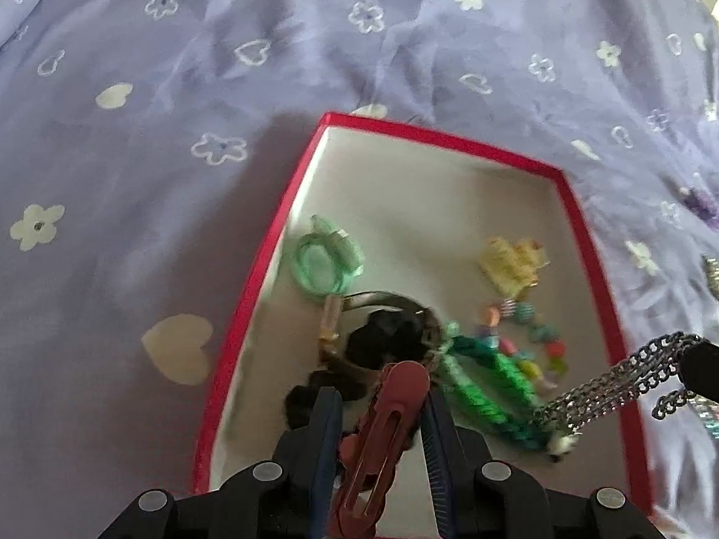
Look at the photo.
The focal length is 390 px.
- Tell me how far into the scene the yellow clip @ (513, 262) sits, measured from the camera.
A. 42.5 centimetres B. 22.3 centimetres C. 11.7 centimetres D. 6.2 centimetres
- B
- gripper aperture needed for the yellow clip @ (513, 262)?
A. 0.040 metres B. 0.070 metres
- A
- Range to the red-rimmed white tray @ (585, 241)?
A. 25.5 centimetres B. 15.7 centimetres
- A
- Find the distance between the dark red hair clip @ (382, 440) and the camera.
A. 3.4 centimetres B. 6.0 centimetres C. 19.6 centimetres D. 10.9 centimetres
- D
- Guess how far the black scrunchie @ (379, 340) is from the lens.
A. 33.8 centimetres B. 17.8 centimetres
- B
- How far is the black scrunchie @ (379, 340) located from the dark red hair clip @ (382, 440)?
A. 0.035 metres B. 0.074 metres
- B
